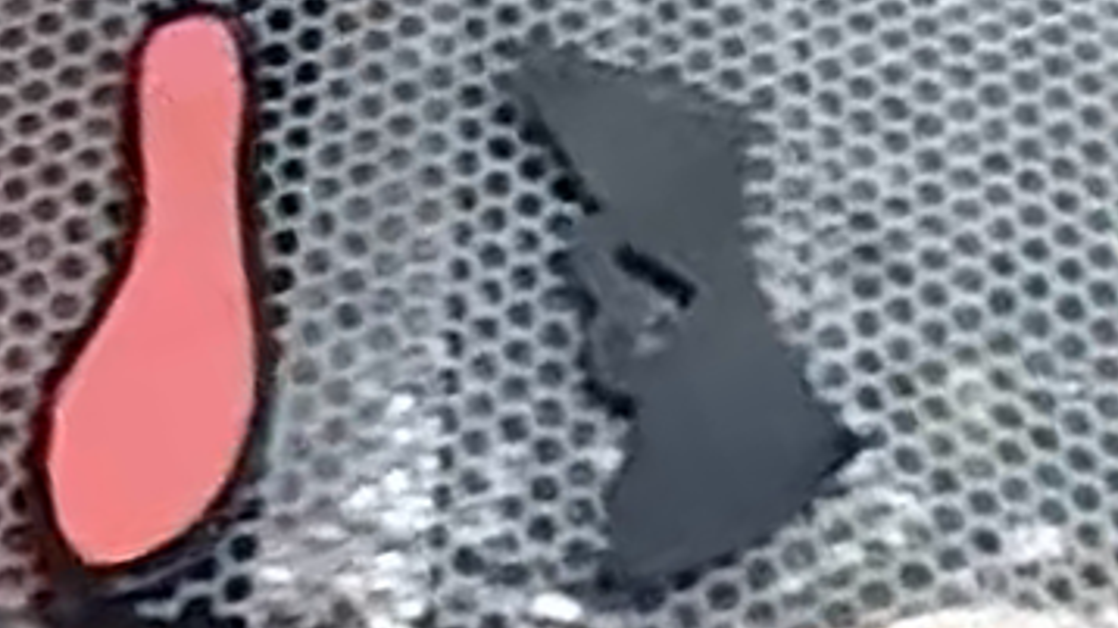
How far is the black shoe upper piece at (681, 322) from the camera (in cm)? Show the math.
Edges: (539, 42), (651, 603)
Physical size ≈ 21.2 cm
Size in pixels = √((651 − 539)² + (603 − 42)²) = 572 px
Focal length ≈ 2380 px
Depth = focal length × physical size ÷ size in pixels = 2380 × 21.2 ÷ 572 = 88.2 cm
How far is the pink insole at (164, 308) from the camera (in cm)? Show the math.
Edges: (226, 16), (85, 576)
Physical size ≈ 21.2 cm
Size in pixels = √((226 − 85)² + (576 − 16)²) = 577 px
Depth = focal length × physical size ÷ size in pixels = 2380 × 21.2 ÷ 577 = 87.4 cm
